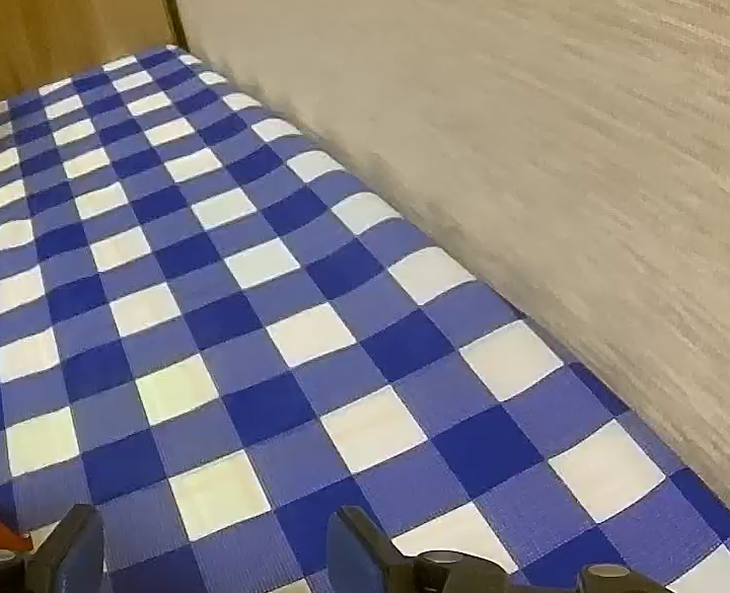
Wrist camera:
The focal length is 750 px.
Question: Depth estimate for the spot at x=434, y=393, please. Use centimetres. A rough figure will do.
Answer: Roughly 26 cm.

Question: How far does the spot at x=236, y=306 sit from the spot at x=330, y=340? Use centimetres. A rough figure will do.
Answer: roughly 5 cm

Question: Estimate depth: the spot at x=330, y=340. Use centimetres. A rough figure will do.
Answer: It's about 29 cm away.

Question: I need to know which is nearer the camera, the spot at x=535, y=200 or the spot at x=236, y=306.
Answer: The nearer one is the spot at x=535, y=200.

